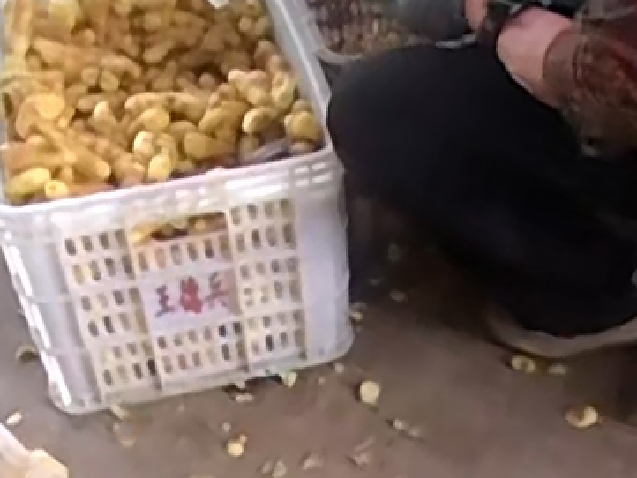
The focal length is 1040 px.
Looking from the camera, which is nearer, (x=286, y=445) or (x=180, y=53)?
(x=286, y=445)

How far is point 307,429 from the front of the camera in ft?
3.60

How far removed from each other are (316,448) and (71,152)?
0.39m

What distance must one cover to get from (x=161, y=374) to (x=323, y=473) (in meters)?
0.21

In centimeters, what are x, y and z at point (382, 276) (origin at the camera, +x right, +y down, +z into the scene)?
(7.3, 4.3, 120.1)

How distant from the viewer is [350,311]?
1.18m

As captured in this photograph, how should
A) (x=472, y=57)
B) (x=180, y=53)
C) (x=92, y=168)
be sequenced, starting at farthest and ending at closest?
(x=180, y=53)
(x=92, y=168)
(x=472, y=57)

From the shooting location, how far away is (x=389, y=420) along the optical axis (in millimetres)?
1096

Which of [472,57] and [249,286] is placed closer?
[472,57]

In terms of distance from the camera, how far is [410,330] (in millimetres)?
1160

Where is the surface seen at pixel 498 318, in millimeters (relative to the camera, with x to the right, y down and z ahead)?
(199, 88, 1151)

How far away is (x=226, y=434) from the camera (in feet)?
3.61

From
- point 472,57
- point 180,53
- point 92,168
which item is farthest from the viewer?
point 180,53

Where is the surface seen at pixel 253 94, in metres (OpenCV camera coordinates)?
(-0.071, -0.158, 1.128)

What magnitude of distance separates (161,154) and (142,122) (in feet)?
0.29

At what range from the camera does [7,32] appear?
1.18m

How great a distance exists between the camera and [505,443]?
106.5 cm

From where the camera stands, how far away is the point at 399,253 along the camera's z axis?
4.048 feet

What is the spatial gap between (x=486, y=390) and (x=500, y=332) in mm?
72

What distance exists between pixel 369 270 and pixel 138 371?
29.7 centimetres

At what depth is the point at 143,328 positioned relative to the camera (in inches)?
42.53

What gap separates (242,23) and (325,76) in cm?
20.6

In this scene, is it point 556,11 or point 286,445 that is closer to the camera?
point 556,11
